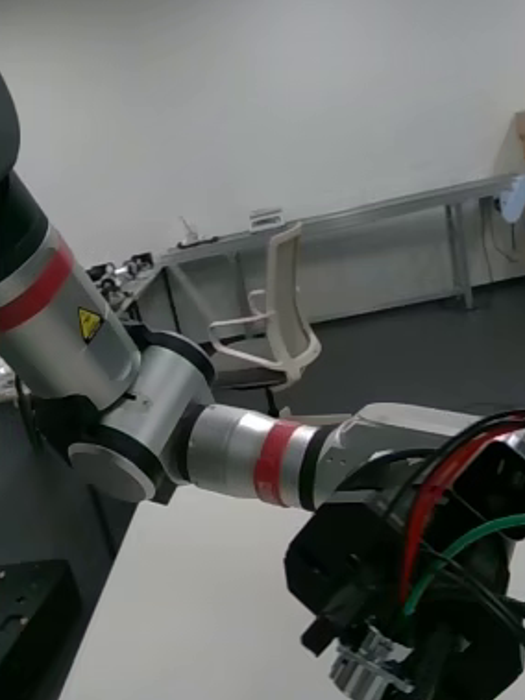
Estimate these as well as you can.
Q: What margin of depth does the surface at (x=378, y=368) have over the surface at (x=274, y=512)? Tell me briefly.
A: by 3.01 meters
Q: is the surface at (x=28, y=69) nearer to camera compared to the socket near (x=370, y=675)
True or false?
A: False
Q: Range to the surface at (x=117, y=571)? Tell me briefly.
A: It's roughly 1.03 meters from the lens.
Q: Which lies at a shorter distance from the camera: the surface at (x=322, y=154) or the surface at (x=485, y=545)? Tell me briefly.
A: The surface at (x=485, y=545) is nearer the lens.
